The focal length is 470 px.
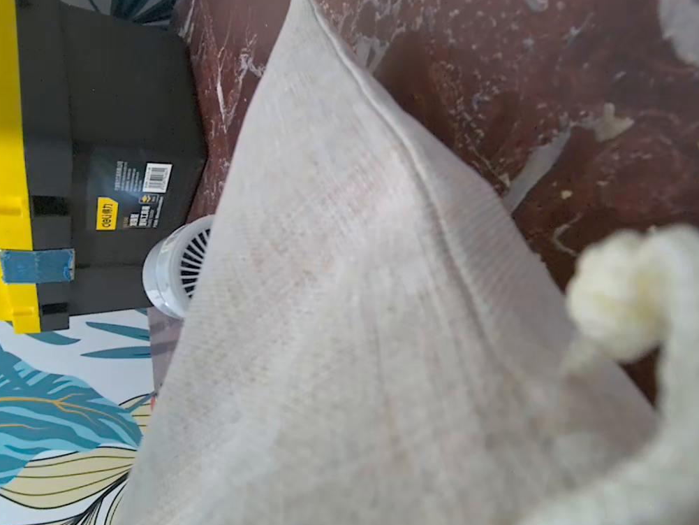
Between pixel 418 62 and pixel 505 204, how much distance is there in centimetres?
7.4

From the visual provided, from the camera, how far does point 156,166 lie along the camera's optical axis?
443 millimetres

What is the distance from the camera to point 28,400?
0.750 m

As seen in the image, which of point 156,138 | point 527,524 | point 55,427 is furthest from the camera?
point 55,427

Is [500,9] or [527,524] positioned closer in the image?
[527,524]

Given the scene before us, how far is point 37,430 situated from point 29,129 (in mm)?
534

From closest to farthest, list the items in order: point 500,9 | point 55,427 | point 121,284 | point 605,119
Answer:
point 605,119 < point 500,9 < point 121,284 < point 55,427

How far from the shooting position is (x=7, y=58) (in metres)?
0.395

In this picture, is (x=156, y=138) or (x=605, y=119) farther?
(x=156, y=138)

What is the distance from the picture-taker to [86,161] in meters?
0.413

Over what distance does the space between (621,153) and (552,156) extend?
0.073 ft

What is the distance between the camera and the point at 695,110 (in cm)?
10.5

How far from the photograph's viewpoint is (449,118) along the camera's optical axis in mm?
179

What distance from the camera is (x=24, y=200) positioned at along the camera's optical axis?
41.9 cm

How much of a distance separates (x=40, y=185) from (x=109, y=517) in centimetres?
55.5

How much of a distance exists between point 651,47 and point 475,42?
0.065 metres

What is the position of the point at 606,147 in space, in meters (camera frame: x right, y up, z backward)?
(0.072, 0.030, -0.124)

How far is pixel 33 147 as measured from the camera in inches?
14.95

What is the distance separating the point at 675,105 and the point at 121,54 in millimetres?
466

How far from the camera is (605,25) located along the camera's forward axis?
0.124 meters

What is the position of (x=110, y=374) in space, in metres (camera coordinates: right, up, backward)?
(-0.373, -0.168, -0.807)

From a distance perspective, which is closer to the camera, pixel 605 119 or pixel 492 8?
pixel 605 119

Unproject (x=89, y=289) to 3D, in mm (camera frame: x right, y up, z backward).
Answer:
(-295, -30, -593)
